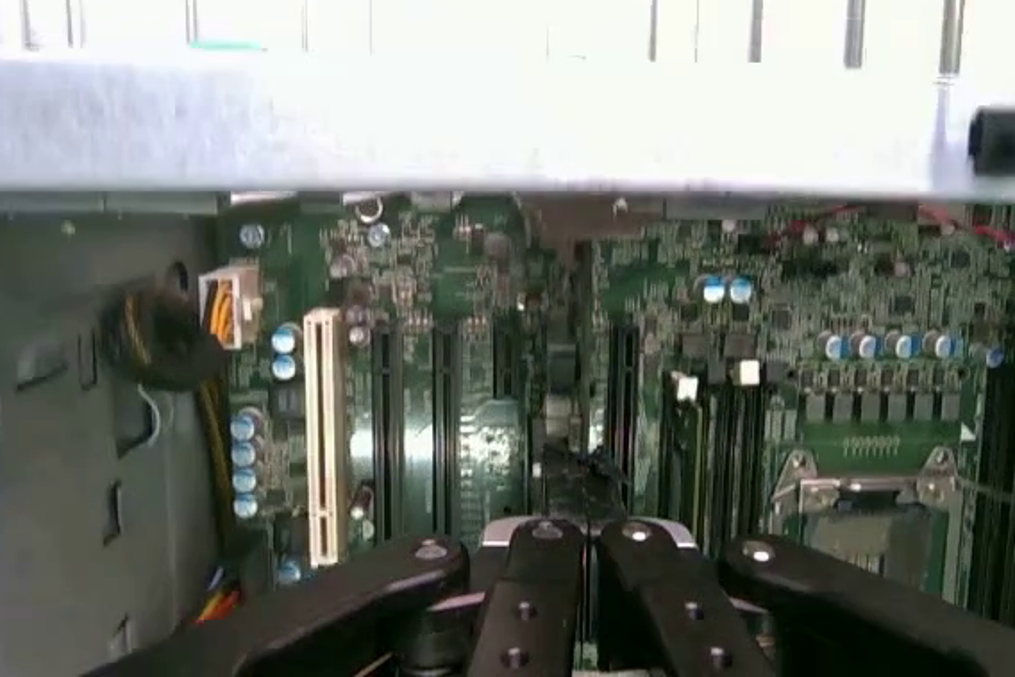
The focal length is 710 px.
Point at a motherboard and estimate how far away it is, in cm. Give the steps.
Position in the image: (771, 365)
Edges: (230, 387), (984, 404)
Apparent size = √((984 - 230)² + (404 - 387)²) = 754 px
Actual size ≈ 27.4 cm
Depth = focal length · actual size / apparent size = 710 · 27.4 / 754 = 25.8 cm
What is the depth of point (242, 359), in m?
0.238
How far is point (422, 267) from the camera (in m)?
0.240
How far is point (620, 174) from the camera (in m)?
0.091
